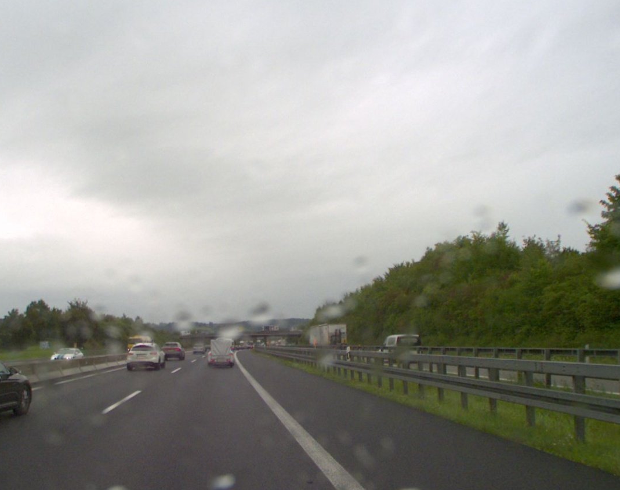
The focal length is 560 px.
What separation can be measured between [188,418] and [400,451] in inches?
184

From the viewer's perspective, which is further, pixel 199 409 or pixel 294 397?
pixel 294 397

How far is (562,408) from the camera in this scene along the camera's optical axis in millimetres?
8636

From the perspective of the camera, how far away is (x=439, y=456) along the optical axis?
746 centimetres

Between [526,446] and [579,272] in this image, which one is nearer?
[526,446]

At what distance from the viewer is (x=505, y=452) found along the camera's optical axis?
25.9 ft

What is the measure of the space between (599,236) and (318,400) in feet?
109

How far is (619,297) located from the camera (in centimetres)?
3487

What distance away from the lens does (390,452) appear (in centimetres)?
760

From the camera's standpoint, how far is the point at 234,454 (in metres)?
7.14

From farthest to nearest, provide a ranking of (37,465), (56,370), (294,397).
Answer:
1. (56,370)
2. (294,397)
3. (37,465)

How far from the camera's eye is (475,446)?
816cm

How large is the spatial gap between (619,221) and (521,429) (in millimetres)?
36845

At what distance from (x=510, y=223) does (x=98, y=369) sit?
150 feet

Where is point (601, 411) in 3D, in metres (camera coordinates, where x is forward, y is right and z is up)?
(7.92, 3.70, -2.20)

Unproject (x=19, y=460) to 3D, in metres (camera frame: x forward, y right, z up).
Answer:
(6.51, -3.81, -2.74)

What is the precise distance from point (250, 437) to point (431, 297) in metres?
57.7

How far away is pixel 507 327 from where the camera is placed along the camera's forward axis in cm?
4693

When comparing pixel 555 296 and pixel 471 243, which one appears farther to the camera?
pixel 471 243

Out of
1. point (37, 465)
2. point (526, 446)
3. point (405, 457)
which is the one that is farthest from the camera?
point (526, 446)

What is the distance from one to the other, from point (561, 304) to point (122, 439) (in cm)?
3749

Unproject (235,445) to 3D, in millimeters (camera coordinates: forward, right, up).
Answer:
(7827, -1100, -2863)

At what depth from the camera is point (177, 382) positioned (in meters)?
21.1
